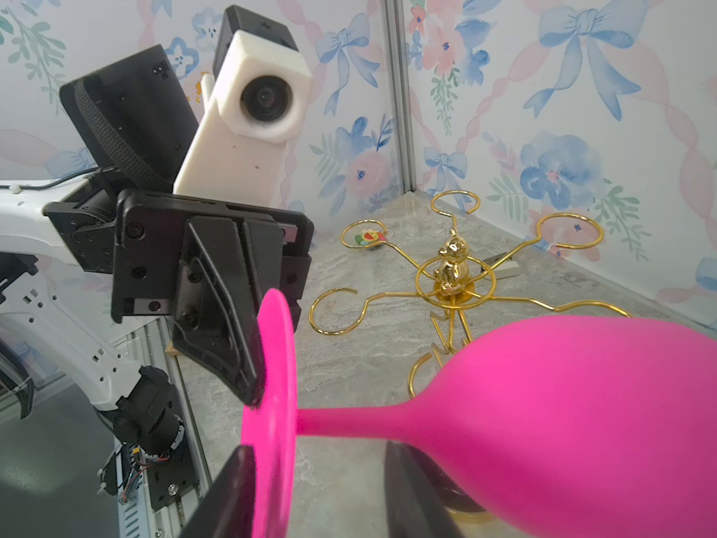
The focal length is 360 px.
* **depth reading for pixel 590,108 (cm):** 59.9
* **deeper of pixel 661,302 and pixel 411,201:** pixel 411,201
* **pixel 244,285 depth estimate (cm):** 13.8
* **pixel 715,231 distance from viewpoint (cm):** 54.7
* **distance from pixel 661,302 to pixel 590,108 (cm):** 31.8
